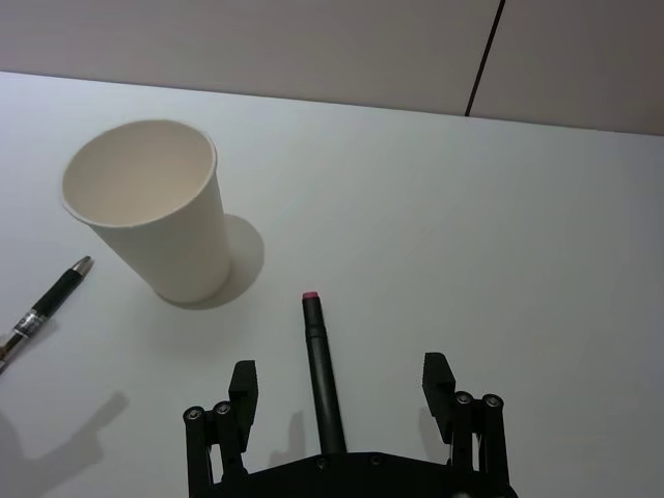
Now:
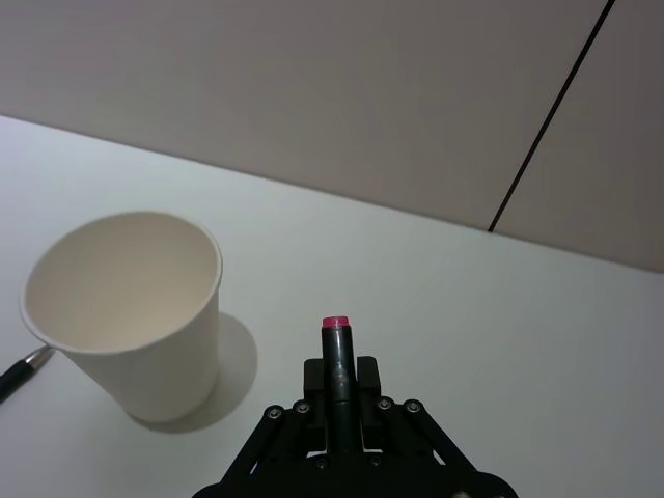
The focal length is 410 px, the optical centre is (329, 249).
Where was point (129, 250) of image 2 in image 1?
[137, 159]
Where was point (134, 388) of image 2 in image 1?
[161, 264]
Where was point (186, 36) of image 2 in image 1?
out of view
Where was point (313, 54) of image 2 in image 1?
out of view
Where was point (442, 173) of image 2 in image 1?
[416, 68]
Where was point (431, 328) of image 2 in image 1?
[414, 210]
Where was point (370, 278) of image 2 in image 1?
[357, 174]
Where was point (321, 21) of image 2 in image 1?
out of view
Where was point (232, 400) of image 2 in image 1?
[246, 283]
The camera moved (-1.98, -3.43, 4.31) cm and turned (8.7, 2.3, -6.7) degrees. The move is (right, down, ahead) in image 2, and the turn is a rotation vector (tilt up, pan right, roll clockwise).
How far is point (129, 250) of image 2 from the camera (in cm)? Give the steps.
Match in image 1: (137, 159)
Lens distortion: small
Corrected for the turn = (137, 159) rotated by (-8.7, -2.3, 6.7) degrees = (130, 199)
Parallax in y = 199 − 250 = -51 px
Pixels from centre = 199 − 249 = -50 px
Depth = (focal length × move down − pixels from centre × move ahead) ÷ parallax = (410 × (-3.43) − (-50) × 4.31) ÷ (-51) = (-1406.3 − (-215.5)) ÷ (-51) = -1190.8 ÷ (-51) = 23.3 cm
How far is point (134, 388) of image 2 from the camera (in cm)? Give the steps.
Match in image 1: (161, 264)
Lens distortion: small
Corrected for the turn = (161, 264) rotated by (-8.7, -2.3, 6.7) degrees = (135, 306)
Parallax in y = 306 − 388 = -82 px
Pixels from centre = 306 − 249 = 57 px
Depth = (focal length × move down − pixels from centre × move ahead) ÷ parallax = (410 × (-3.43) − 57 × 4.31) ÷ (-82) = (-1406.3 − 245.67) ÷ (-82) = -1651.97 ÷ (-82) = 20.1 cm
